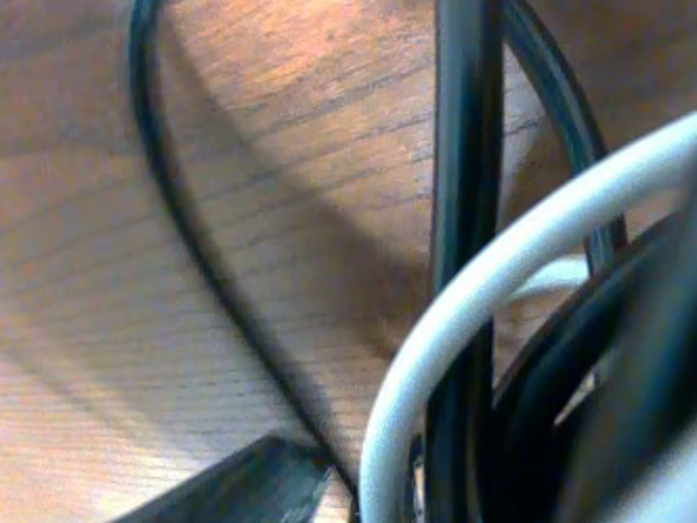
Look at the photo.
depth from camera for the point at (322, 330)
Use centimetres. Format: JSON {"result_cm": 13.0}
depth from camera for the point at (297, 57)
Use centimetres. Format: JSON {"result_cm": 9.7}
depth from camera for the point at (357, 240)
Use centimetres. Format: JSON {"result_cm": 11.2}
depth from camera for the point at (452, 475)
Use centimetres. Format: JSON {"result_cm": 7.8}
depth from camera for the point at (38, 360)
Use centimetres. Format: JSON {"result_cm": 20.8}
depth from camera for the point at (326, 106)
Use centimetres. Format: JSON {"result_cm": 9.9}
